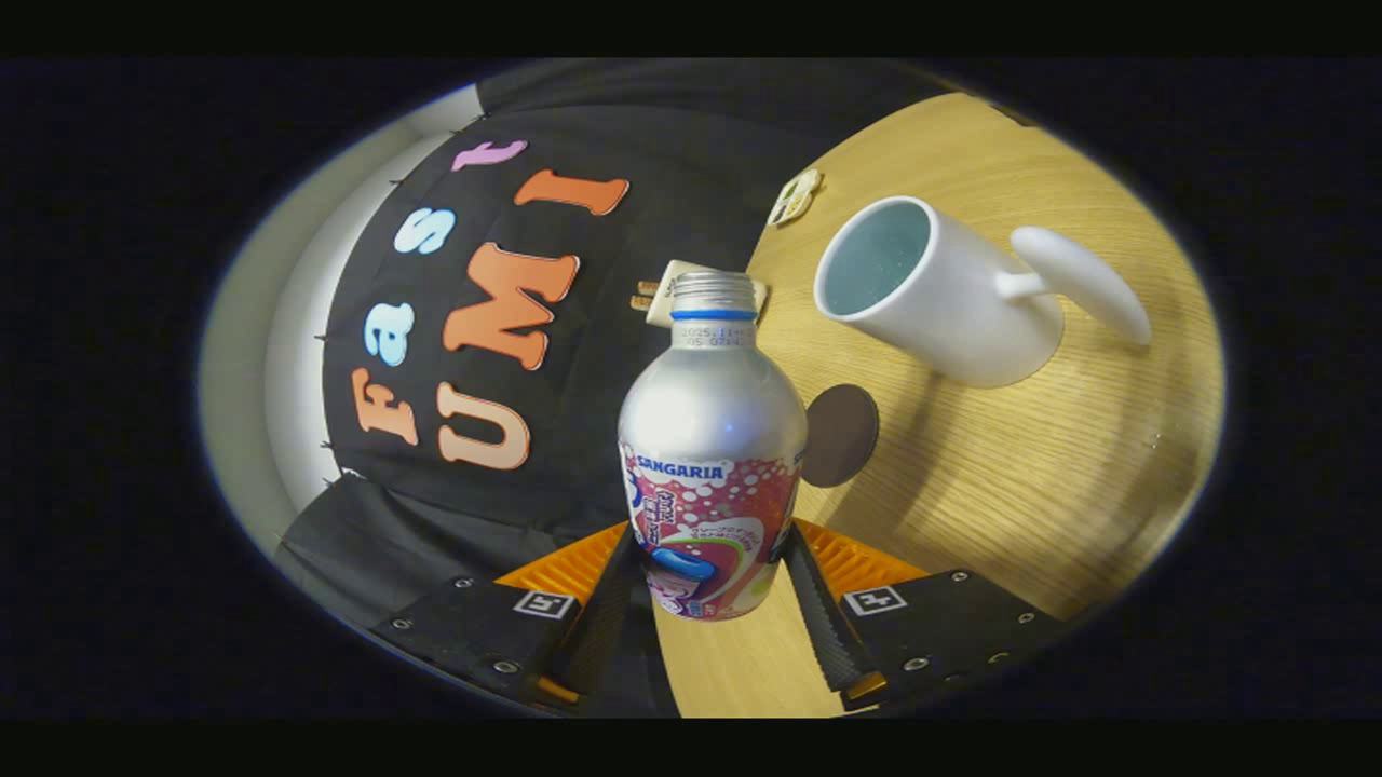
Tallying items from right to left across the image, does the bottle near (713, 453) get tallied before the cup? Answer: no
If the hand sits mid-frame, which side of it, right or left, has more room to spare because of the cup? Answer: left
